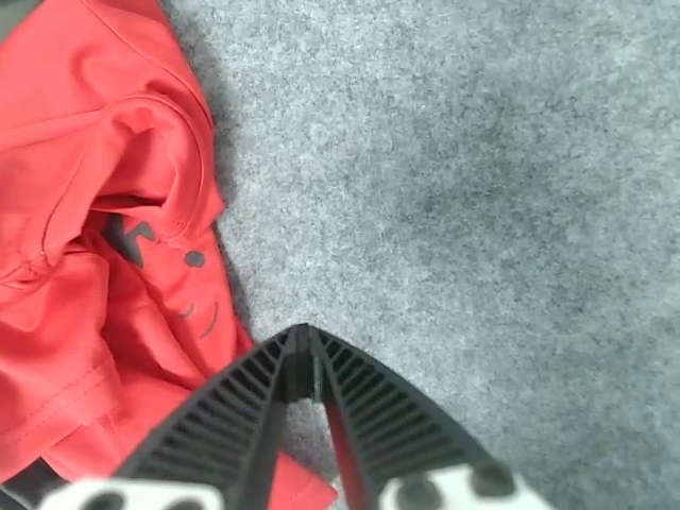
(1) Tell me how far into the scene the spot at 359,441 sits, measured from the camera.
Solution: It's 0.085 m away.
(2) The spot at 209,438 and the spot at 469,17: which one is nearer to the camera?
Solution: The spot at 209,438, I think.
(3) distance camera the spot at 530,439
Solution: About 0.211 m from the camera.
(4) For this image, is the camera closer to the spot at 639,455 or not, when compared with the spot at 256,63? True or false?
Solution: true
(5) Checking: how far is the spot at 71,257 from my camera right now?
Solution: 0.201 m.
(6) I need the actual distance from the spot at 639,455 to the spot at 71,257, not the on-screen one.
Solution: It's about 0.254 m.
(7) Estimate the true distance between the spot at 359,441 and the spot at 469,17.
Solution: Somewhere around 0.206 m.
